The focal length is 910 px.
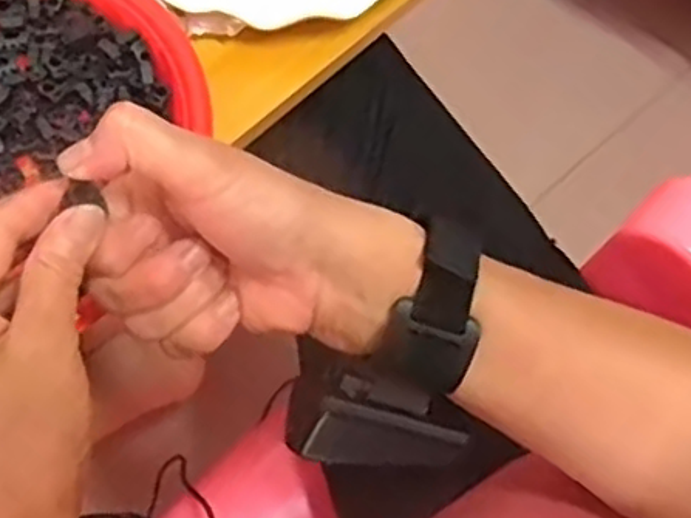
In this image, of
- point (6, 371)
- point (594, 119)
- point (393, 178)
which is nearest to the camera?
point (6, 371)

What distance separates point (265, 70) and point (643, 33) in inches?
34.47

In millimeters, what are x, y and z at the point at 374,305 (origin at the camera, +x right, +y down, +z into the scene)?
(10, 16, 346)

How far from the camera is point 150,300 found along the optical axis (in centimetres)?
33.2

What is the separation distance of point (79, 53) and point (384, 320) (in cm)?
22.4

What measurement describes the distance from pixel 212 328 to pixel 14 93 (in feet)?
0.585

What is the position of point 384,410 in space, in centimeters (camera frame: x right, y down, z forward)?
(1.4, 5.8, 37.0)

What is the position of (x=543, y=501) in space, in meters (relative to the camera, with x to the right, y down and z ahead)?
(0.082, 0.101, 0.409)

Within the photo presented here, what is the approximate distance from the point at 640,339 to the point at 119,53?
0.280 m

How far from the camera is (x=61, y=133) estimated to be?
1.428 feet

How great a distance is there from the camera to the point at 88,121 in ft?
1.450

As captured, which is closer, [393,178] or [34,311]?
[34,311]

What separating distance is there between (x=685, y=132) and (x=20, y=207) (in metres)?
1.003

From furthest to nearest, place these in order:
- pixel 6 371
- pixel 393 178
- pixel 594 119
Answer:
pixel 594 119 > pixel 393 178 > pixel 6 371

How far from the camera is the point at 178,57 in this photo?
0.449m

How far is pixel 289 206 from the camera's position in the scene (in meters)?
0.327

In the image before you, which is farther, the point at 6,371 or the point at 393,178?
the point at 393,178

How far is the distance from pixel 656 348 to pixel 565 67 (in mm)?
842

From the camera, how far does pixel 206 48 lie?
1.561 ft

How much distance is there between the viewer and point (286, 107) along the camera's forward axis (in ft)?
1.622

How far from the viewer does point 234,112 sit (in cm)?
48.5

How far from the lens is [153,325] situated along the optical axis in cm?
34.4
